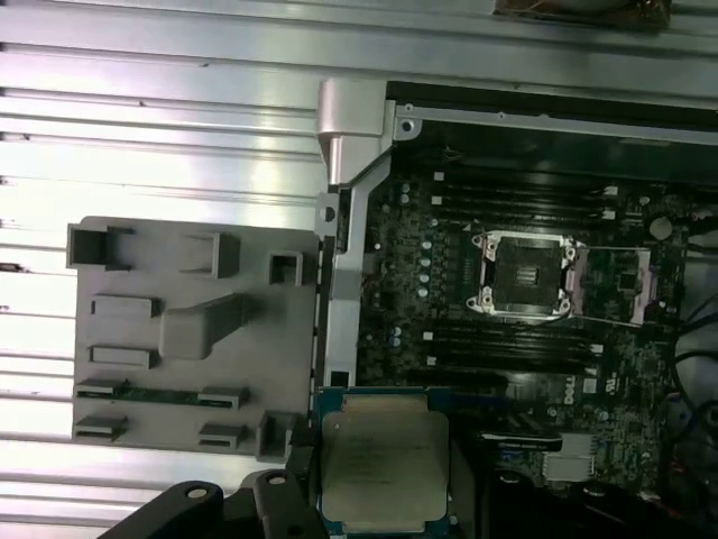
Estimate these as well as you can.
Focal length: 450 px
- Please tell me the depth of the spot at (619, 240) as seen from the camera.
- It's roughly 395 millimetres from the lens.
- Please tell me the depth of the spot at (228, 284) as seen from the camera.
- It's roughly 400 millimetres from the lens.
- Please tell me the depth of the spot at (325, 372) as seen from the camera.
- It's roughly 245 millimetres from the lens.
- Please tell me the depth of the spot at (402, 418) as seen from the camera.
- It's roughly 145 millimetres from the lens.
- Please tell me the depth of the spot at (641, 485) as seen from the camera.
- It's roughly 408 millimetres from the lens.
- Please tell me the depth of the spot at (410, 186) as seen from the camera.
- It's roughly 391 millimetres from the lens.
